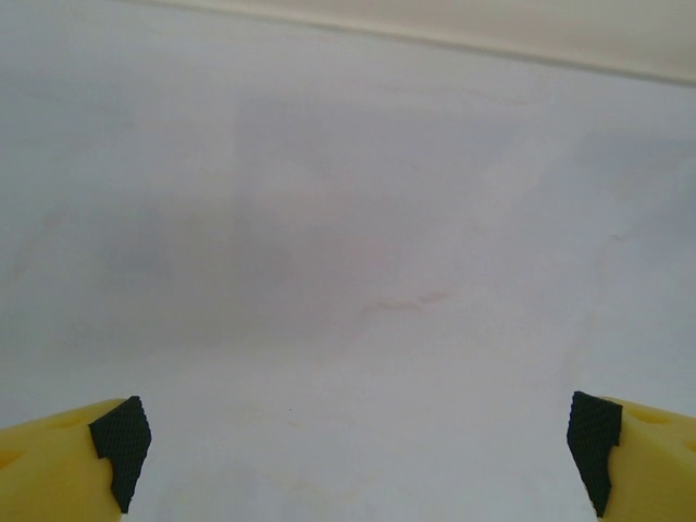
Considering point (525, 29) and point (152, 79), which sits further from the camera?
point (525, 29)

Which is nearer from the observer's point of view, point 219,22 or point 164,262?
point 164,262

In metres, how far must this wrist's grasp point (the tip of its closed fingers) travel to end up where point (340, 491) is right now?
0.175

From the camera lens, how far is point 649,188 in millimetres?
437

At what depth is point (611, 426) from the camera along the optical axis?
8.0cm

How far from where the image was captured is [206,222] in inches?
11.66

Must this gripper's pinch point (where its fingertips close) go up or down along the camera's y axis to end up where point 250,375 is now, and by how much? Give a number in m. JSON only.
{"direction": "down", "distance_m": 0.034}

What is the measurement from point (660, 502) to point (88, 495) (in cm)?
9.7

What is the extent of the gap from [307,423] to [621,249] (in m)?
0.321

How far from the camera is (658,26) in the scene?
511 mm

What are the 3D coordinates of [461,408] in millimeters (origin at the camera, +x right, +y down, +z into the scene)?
(74, 97, 279)

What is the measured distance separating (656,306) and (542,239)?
0.373ft

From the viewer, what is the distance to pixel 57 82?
1.045 feet

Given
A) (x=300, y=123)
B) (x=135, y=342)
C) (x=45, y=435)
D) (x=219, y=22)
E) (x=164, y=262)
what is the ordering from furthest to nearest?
(x=219, y=22), (x=300, y=123), (x=164, y=262), (x=135, y=342), (x=45, y=435)

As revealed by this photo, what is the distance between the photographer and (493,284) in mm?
331

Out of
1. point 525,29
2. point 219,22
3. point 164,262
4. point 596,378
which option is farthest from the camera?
point 525,29

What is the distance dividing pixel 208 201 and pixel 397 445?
8.12 inches

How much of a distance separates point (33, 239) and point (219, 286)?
0.116 metres

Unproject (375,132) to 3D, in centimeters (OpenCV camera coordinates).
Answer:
(2.4, -11.3, 37.6)

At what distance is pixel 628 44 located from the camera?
1.724 feet

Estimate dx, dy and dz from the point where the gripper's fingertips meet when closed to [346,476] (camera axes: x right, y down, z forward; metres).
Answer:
(-0.003, 0.089, 0.150)

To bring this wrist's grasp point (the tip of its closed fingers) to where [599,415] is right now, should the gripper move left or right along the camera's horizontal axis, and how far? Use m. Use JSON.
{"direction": "right", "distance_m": 0.048}

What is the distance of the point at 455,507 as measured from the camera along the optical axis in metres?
0.250

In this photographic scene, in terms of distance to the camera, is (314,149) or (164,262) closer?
(164,262)

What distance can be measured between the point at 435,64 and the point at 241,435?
1.292ft

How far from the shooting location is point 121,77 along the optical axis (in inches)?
13.19

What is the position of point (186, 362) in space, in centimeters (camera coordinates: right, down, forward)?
(-9.6, 6.0, 25.1)
